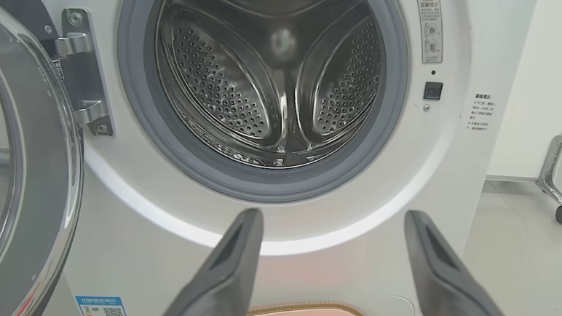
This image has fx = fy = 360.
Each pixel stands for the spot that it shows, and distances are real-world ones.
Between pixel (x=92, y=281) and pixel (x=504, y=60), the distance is 60.0 centimeters.
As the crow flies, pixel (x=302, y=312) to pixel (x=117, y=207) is 28.4 centimeters.
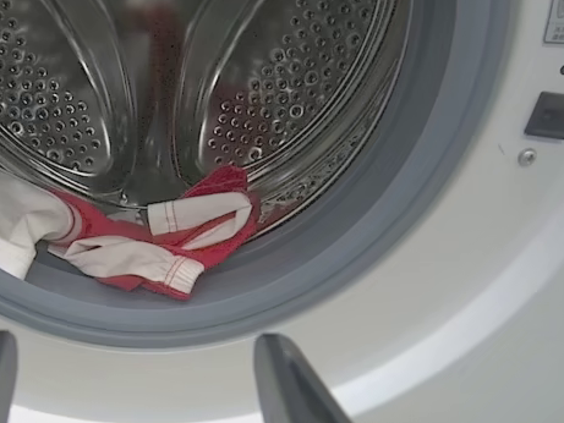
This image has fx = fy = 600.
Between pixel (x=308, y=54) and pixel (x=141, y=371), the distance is 38.3 centimeters.
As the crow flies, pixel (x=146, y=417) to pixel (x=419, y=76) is 25.1 centimeters.
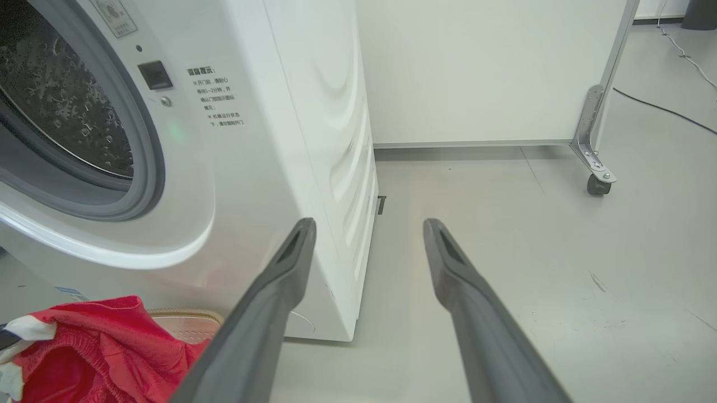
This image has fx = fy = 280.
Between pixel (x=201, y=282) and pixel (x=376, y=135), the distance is 64.9 centimeters.
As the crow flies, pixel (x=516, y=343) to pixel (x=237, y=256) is 32.9 centimeters.
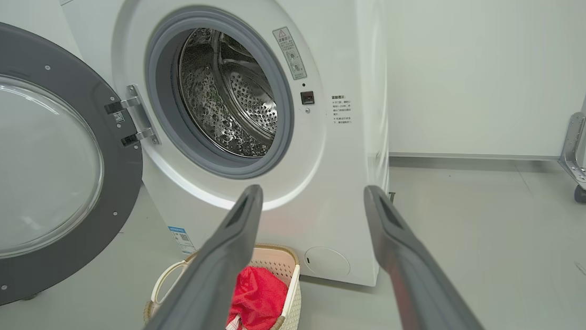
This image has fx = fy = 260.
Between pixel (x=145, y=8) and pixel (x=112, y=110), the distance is 20.7 centimeters.
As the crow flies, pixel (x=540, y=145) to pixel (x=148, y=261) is 133.8 centimeters.
